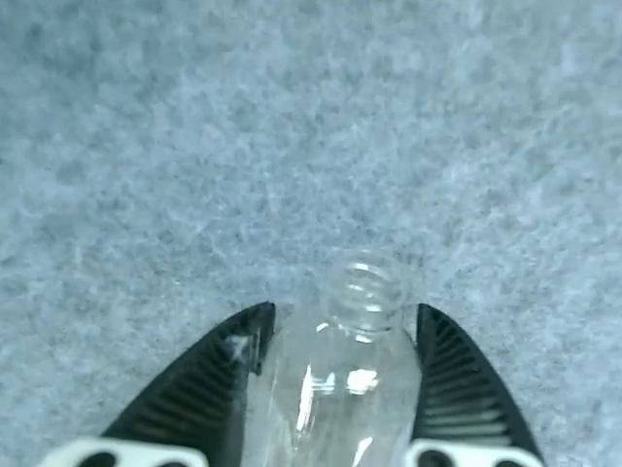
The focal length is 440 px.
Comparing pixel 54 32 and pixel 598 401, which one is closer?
pixel 54 32

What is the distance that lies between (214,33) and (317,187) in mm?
43

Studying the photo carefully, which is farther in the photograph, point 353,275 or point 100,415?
point 100,415

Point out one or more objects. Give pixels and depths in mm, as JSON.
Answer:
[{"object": "held bottle", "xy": [362, 293], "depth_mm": 122}]

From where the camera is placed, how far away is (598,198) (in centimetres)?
11.3

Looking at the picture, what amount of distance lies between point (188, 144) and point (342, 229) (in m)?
0.045

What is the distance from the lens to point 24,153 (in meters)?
0.112

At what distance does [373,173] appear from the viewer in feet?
0.368

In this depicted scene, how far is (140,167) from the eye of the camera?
11.3cm

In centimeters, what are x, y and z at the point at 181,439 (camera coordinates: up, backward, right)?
(-3.7, -7.9, -2.5)

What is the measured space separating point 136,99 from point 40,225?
46 millimetres

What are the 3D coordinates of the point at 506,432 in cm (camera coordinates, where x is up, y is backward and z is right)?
(-3.6, -8.0, 3.4)

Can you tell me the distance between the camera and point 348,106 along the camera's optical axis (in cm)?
10.6

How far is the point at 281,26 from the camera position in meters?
0.100

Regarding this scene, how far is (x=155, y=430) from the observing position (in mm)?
79

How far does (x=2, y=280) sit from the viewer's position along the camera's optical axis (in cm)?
12.6

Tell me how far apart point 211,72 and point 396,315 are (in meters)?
0.080
